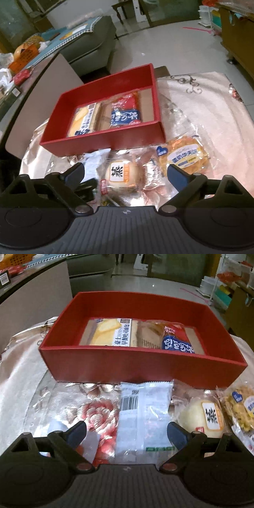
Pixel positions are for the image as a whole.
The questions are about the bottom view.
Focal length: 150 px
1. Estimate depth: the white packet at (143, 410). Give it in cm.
It's 15.8 cm away.
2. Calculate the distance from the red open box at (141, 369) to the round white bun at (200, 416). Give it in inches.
It comes to 3.5 in.
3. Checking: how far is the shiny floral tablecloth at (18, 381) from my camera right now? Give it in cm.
The camera is 20.3 cm from the shiny floral tablecloth at (18, 381).
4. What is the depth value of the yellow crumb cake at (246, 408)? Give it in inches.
Depth: 6.4 in.
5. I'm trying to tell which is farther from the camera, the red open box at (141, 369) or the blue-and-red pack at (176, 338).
the blue-and-red pack
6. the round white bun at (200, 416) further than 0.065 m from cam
yes
